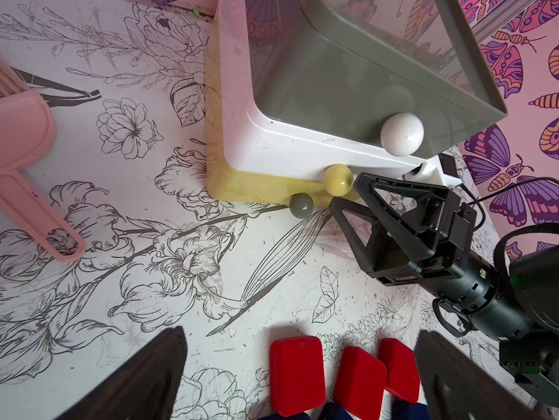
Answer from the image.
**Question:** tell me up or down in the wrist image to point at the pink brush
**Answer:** up

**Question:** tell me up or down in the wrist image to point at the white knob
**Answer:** up

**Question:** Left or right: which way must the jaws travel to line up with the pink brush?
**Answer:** left

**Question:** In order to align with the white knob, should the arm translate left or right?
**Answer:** right

